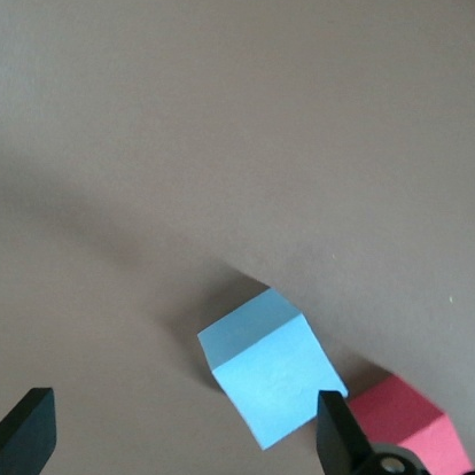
If you push the pink block at column 395, row 414 toward the centre of the photo, on which side of it are you, left or right? right
If you packed items into a bag while scanning the picture left to right, would the blue block at column 267, row 359 go in after the pink block at column 395, row 414? no
